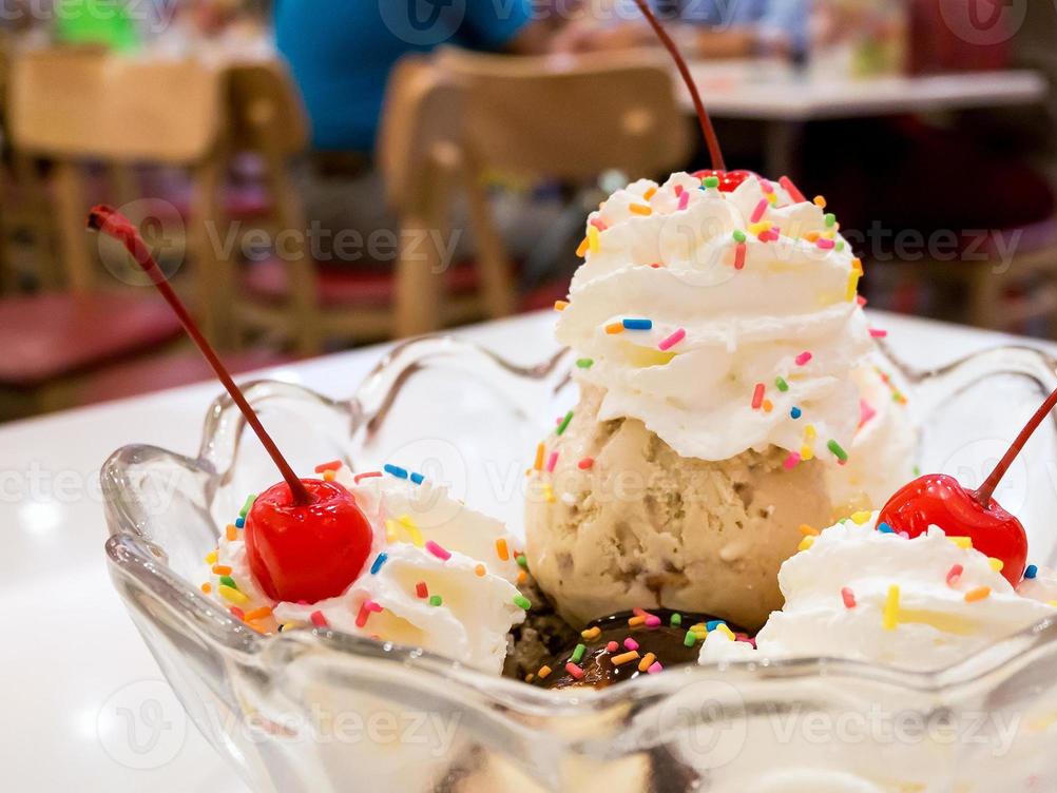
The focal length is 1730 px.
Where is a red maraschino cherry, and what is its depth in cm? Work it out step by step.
Pixel: (288, 510)
Endpoints: (103, 206), (340, 594)
Apparent size = sqrt((340 - 103)**2 + (594 - 206)**2) = 455 px
Real size ~ 7.5 cm
Depth = focal length * real size / apparent size = 1730 * 7.5 / 455 = 28.5 cm
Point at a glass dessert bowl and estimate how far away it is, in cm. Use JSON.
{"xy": [690, 750], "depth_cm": 23.4}
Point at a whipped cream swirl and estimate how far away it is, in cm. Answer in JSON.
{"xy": [895, 601], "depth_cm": 26.6}
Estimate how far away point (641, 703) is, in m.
0.230
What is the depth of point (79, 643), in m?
0.358
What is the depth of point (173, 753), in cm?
32.1
